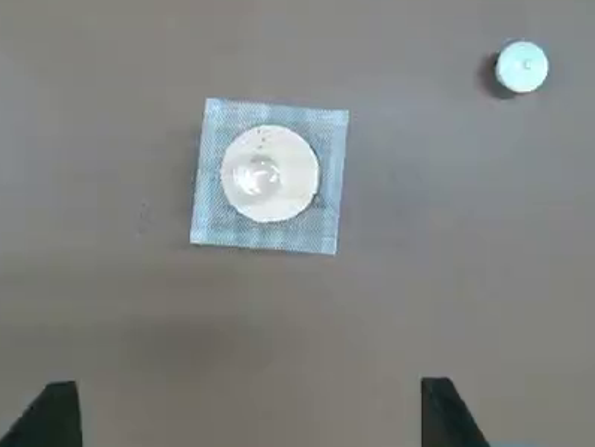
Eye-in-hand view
How far from the camera would you say the spot at pixel (3, 14) is?
Answer: 611 mm
How far away does the spot at pixel (96, 353) sit from the point where this was shot?
Answer: 634 mm
Please determine how far apart the spot at pixel (278, 5) and the spot at pixel (453, 404) are.
Answer: 561 mm
Check whether the spot at pixel (453, 404) lies at a greater depth than the spot at pixel (278, 5). Return a boolean.
Answer: false
